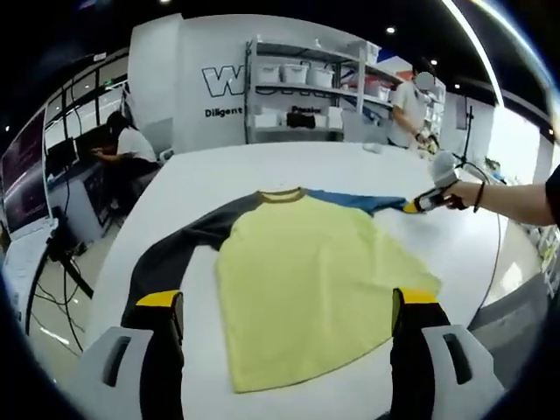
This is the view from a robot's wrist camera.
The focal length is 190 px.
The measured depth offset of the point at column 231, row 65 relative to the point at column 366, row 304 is 5.5 ft.
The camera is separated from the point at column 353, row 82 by 7.6 ft.
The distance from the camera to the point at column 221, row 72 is 6.3 ft.
